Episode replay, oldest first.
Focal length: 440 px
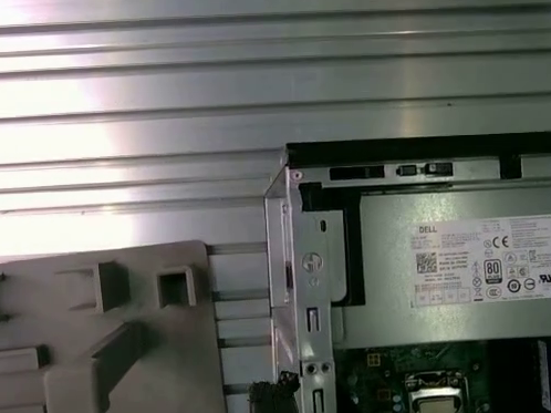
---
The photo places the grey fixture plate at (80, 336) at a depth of 34.6 cm.
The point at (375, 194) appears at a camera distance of 22.5 cm.
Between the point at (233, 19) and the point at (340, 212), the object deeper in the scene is the point at (233, 19).
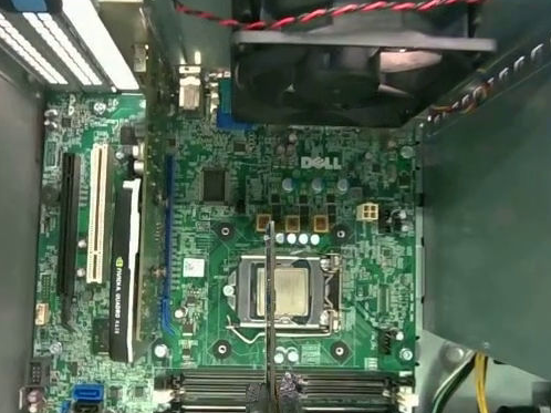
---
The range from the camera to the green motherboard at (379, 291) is 28.7 cm.
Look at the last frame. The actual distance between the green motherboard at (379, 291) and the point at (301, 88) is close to 15.0 cm.
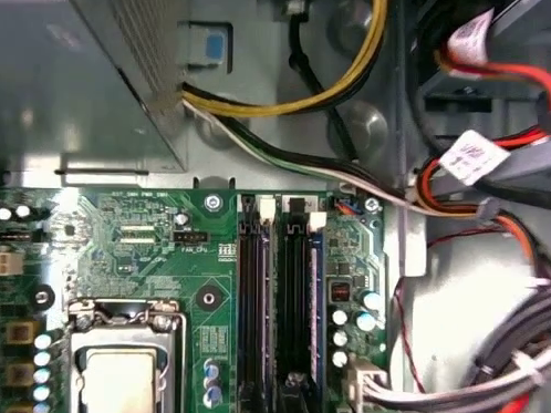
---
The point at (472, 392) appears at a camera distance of 15.1 cm.
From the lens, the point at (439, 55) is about 17.5 cm away.
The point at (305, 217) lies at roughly 18.9 cm from the camera.
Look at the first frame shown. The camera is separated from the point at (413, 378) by 35.7 cm.
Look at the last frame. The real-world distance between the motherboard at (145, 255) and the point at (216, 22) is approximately 11.8 cm.
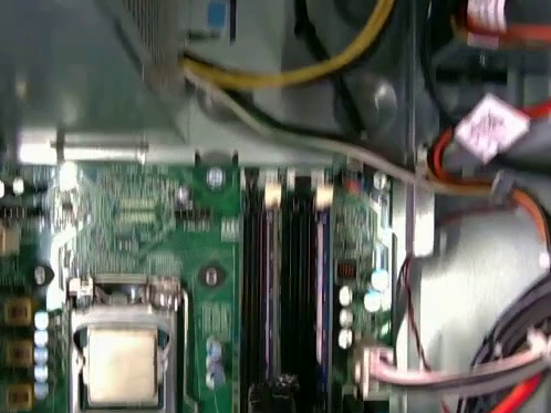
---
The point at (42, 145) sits 18.9 cm from the camera.
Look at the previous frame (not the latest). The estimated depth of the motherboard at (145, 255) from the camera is 19.3 cm.
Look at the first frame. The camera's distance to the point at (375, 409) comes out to 35.3 cm.
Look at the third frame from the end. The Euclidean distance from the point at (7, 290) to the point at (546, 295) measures 26.9 cm.
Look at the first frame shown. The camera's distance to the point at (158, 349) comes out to 35.2 cm.
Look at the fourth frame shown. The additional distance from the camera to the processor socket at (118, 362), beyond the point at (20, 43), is 9.4 cm.
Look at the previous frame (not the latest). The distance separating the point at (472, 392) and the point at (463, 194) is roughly 7.9 cm.
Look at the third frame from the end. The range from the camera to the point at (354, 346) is 28.1 cm.
